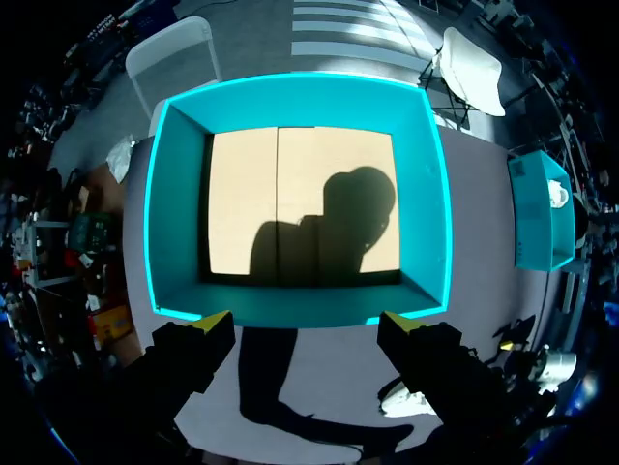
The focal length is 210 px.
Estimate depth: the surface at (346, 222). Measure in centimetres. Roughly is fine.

33

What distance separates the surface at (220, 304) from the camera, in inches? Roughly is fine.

9

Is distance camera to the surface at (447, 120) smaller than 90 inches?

yes

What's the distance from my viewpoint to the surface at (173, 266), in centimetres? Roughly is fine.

25

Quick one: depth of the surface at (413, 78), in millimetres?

1129

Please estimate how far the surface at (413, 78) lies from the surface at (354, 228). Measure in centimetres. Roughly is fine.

170

